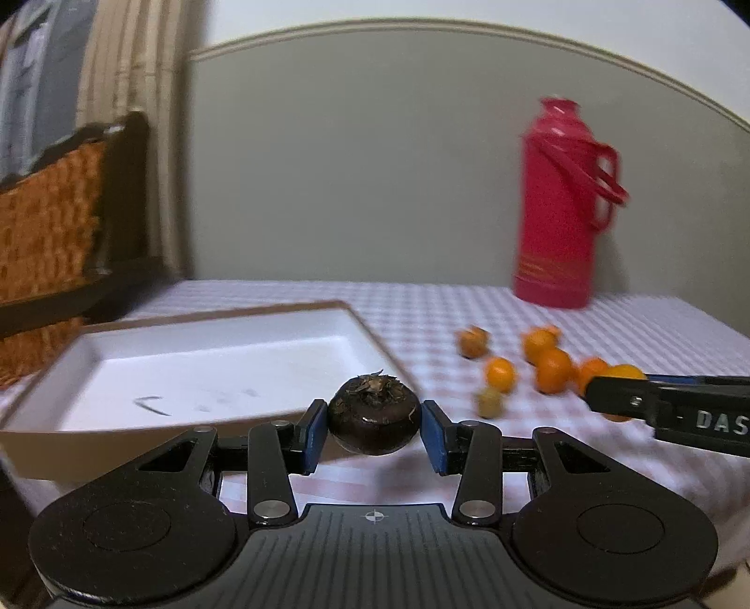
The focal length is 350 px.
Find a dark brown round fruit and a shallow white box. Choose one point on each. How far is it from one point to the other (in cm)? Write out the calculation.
Dark brown round fruit: at (374, 415), depth: about 13.5 cm
Shallow white box: at (211, 356), depth: about 35.0 cm
Gap across the image: about 17.6 cm
Depth gap = 35.0 - 13.5 = 21.5 cm
Distance = sqrt(gap across the image^2 + depth gap^2) = sqrt(17.6^2 + 21.5^2) = 27.8 cm
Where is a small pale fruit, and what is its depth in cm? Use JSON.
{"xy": [490, 402], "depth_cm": 25.4}
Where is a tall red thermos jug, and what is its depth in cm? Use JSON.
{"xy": [558, 211], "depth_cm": 48.1}
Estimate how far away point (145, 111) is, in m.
0.544
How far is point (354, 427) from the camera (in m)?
0.133
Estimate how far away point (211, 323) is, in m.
0.358
